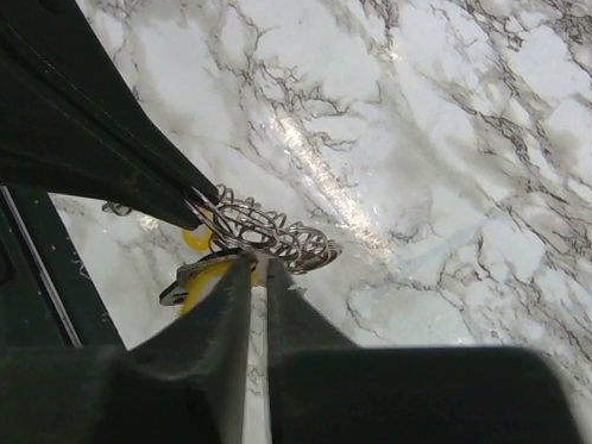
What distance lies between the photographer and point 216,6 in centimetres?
37.5

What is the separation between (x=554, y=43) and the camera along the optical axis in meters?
0.33

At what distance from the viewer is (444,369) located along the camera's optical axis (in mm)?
34

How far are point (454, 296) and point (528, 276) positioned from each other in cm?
4.8

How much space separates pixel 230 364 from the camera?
90mm

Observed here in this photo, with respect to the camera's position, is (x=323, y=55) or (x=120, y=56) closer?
(x=323, y=55)

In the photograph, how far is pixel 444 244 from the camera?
0.32 metres

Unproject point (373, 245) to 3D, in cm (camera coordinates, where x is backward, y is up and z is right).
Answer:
(-32.1, -1.6, 5.3)

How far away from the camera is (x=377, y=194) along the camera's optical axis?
0.33m

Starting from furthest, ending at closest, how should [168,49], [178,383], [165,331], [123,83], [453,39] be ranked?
[168,49] → [453,39] → [123,83] → [165,331] → [178,383]

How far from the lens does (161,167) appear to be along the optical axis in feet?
0.42

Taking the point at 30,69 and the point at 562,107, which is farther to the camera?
the point at 562,107

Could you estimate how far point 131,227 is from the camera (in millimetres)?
347

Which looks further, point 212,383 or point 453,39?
point 453,39

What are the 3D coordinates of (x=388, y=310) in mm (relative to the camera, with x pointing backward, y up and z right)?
(-311, -58, 60)

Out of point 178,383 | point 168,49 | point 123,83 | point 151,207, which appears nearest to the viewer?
point 178,383

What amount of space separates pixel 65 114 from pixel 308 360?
9.2 centimetres

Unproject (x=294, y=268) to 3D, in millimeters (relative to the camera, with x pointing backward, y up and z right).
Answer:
(-177, -17, -1)

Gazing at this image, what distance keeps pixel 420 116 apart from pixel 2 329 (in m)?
0.35

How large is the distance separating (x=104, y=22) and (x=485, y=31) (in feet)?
1.01

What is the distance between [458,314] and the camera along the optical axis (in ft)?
1.00

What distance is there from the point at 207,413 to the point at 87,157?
0.236 ft

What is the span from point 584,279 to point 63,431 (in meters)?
0.33
